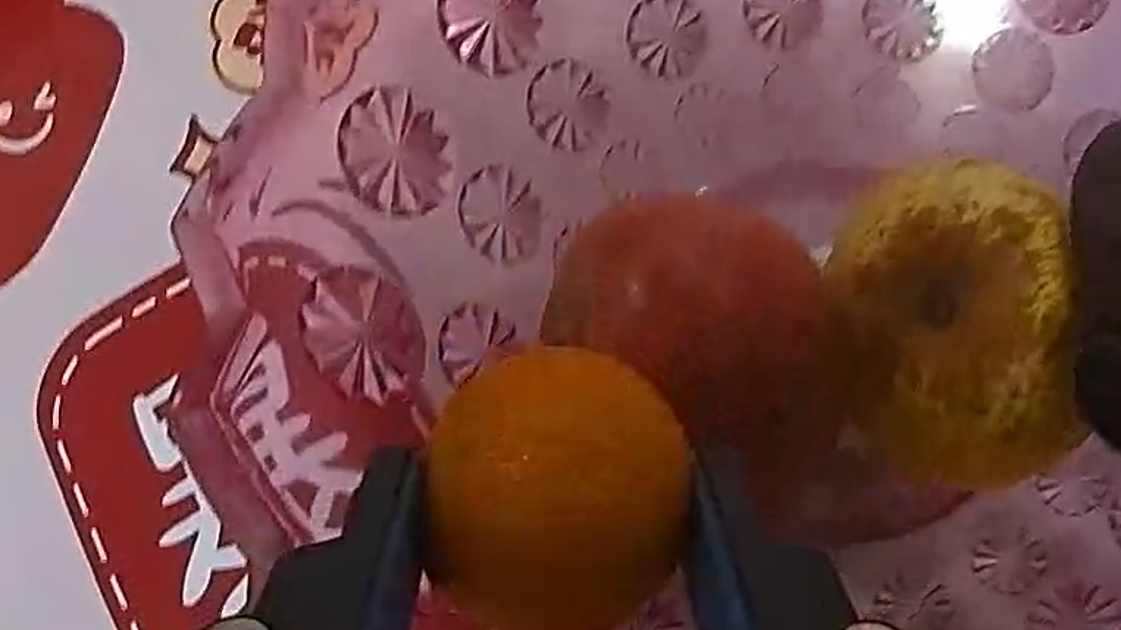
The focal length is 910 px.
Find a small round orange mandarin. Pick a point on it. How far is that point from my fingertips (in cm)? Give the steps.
Where the fingertips would meet: pixel (535, 482), depth ≈ 13.1 cm
Small round orange mandarin: pixel (557, 495), depth ≈ 10.4 cm
Ahead = object depth − fingertip depth = 10.4 − 13.1 = -2.7 cm
Right of the fingertips ≈ 0.3 cm
Down from the fingertips ≈ -0.6 cm
Straight-line distance = √(ahead² + right² + down²) = √((-2.7)² + 0.3² + (-0.6)²) = 2.8 cm
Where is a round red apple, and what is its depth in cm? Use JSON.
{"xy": [691, 303], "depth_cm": 15.6}
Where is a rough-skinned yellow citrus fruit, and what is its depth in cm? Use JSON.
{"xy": [963, 319], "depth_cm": 16.0}
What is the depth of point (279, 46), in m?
0.179
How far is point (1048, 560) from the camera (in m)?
0.173
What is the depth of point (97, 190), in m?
0.248
